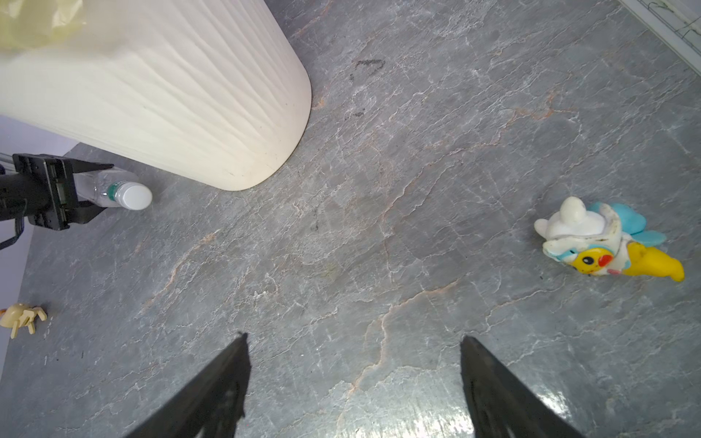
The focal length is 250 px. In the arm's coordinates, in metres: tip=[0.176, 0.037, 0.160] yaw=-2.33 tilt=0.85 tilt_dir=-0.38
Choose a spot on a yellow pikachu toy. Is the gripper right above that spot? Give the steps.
Yellow pikachu toy: pixel (607, 246)
Going straight down, the gripper lands at: (416, 317)
Gap right in the image: about 0.131 m
Gap up in the image: about 0.045 m
Image right, in the arm's axes = (cos(yaw), sin(yaw)) = (cos(-2.33), sin(-2.33)) = (-0.688, -0.725)
Image up, in the arm's axes = (-sin(yaw), cos(yaw)) = (0.725, -0.688)
Move = gap right * image right + gap up * image up = 0.131 * (-0.688, -0.725) + 0.045 * (0.725, -0.688) = (-0.058, -0.126) m
Target = tip + move = (0.176, 0.037) + (-0.058, -0.126) = (0.118, -0.089) m
Distance to move = sqrt((-0.058)^2 + (-0.126)^2) = 0.139 m
Lined up (within 0.02 m)? 0.139 >= 0.02, so no
